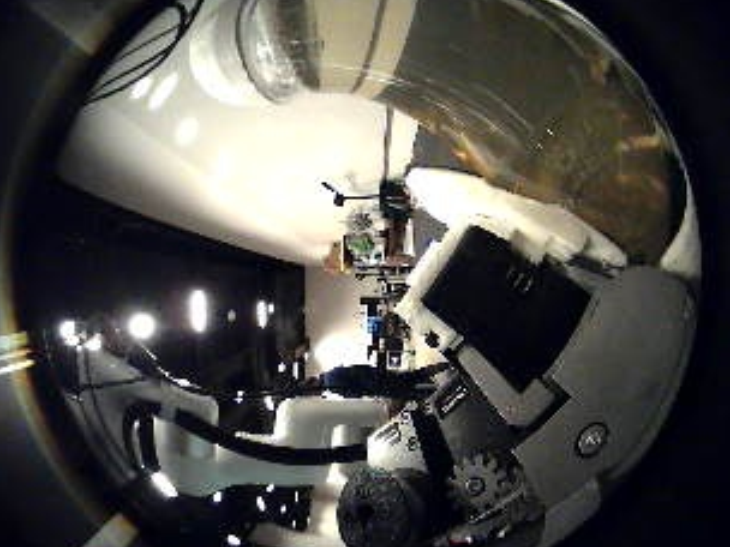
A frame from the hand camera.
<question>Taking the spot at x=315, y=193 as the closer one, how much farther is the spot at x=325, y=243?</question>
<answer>Depth difference is 155.3 cm.</answer>
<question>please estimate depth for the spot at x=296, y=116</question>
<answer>Depth: 64.9 cm.</answer>
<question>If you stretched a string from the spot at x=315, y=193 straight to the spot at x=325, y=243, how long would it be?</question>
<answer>Roughly 158.0 cm in a straight line.</answer>
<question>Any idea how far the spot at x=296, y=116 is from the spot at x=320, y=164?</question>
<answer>roughly 38.6 cm</answer>
